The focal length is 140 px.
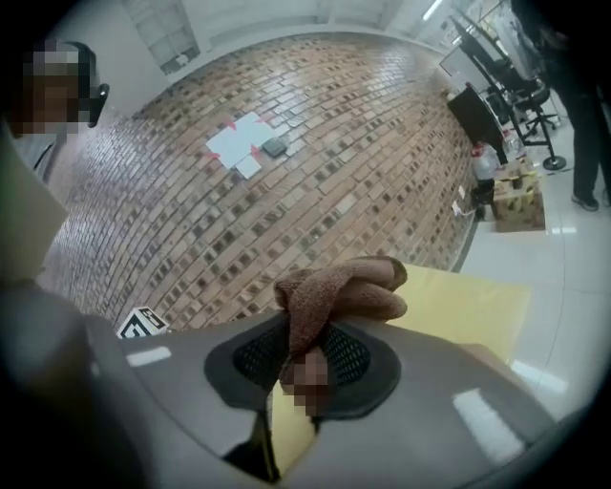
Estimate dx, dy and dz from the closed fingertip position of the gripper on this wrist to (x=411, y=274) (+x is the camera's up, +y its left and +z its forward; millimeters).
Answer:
(-53, -325, 262)

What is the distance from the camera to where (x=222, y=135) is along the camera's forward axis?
22.43 inches

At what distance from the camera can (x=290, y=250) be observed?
2.050ft

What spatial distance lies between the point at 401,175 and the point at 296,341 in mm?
962

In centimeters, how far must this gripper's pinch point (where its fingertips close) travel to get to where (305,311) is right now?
2.5

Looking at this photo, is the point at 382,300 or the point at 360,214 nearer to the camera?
the point at 382,300

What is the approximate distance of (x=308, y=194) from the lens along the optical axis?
63.6cm

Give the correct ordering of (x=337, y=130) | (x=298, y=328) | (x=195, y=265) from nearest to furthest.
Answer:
(x=298, y=328) → (x=195, y=265) → (x=337, y=130)

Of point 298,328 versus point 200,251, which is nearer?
point 298,328

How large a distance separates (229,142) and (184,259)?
0.59m

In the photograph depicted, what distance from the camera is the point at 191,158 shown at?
54.8 centimetres

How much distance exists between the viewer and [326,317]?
8.4cm

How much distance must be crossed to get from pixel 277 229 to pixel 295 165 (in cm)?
30.9

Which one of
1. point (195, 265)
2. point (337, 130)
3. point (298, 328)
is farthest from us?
point (337, 130)

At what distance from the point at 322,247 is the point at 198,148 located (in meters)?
0.79

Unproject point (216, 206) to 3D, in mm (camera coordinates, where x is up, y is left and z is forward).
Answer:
(145, 396, 575)

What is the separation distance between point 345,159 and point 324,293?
748 millimetres

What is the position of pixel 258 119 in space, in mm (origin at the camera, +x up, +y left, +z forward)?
(611, 241, 595)

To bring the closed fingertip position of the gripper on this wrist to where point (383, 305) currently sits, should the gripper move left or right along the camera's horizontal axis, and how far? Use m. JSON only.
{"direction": "right", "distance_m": 0.064}

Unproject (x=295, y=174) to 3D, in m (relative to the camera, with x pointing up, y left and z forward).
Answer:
(0.297, 0.045, 0.627)

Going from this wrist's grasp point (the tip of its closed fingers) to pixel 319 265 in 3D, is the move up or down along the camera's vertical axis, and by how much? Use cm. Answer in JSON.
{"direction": "down", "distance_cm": 6.7}

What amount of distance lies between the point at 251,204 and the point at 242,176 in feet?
0.47

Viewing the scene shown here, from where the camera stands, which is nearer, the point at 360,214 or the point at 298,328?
the point at 298,328

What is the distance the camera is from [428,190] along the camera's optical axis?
0.75 meters

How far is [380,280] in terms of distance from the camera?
10.0cm

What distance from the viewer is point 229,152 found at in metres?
0.58

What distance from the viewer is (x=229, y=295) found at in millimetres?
583
